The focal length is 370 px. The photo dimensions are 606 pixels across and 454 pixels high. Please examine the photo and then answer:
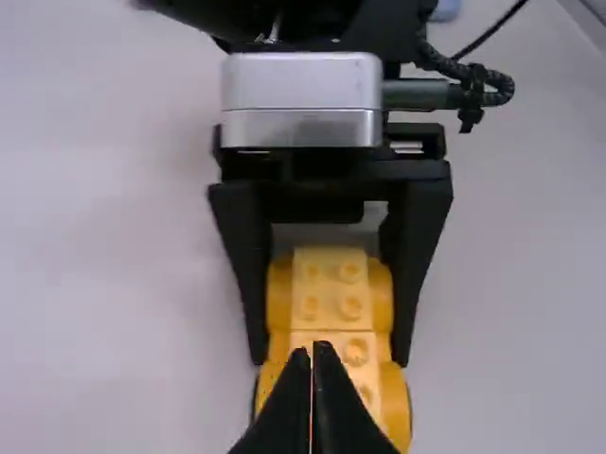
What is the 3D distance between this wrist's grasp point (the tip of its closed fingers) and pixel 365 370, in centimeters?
4.7

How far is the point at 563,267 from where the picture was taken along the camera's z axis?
0.685ft

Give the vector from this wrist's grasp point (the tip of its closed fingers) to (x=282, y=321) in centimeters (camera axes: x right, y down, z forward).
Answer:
(-1.2, 0.3, 5.7)

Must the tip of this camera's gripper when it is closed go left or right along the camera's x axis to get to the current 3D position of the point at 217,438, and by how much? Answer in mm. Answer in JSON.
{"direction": "left", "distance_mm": 40}

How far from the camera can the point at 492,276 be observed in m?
0.204

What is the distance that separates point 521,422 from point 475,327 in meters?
0.044

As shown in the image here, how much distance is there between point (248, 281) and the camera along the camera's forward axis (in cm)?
15.3

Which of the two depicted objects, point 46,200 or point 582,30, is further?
point 582,30

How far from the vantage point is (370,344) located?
0.460ft

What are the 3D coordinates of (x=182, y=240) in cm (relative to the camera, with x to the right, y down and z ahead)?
(-7.6, 0.6, 21.6)

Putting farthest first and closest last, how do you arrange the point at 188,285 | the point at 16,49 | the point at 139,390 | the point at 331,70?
the point at 16,49
the point at 188,285
the point at 139,390
the point at 331,70

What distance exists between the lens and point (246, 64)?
0.103 m

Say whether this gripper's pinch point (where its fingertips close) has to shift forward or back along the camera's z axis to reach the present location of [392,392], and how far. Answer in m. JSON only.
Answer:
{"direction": "forward", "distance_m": 0.038}

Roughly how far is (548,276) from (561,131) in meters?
0.145

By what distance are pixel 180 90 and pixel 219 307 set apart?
21.2 cm

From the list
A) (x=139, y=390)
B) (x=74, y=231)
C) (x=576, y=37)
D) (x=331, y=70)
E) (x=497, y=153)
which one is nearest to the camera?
(x=331, y=70)

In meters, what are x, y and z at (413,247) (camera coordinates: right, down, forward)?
(0.042, 0.007, 0.151)

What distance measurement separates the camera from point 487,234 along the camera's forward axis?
22.2cm

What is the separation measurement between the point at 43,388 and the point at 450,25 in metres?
0.463

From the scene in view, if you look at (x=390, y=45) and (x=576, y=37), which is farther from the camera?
(x=576, y=37)

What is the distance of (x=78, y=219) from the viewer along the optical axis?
225 mm

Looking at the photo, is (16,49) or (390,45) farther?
(16,49)

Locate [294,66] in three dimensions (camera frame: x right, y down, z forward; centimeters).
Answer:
(-0.5, -4.5, 10.1)

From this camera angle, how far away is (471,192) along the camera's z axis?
0.244 meters

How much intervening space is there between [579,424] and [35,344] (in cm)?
25.2

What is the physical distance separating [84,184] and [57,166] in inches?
1.21

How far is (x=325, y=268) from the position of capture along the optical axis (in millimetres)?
158
